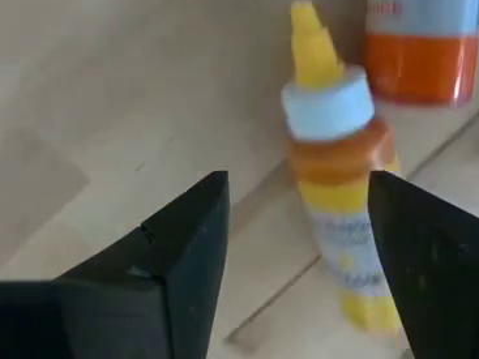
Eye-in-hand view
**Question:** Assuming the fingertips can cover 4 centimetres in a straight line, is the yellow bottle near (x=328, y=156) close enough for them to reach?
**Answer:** yep

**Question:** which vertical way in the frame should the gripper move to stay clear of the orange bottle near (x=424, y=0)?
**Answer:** down

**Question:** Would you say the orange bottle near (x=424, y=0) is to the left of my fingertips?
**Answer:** nope

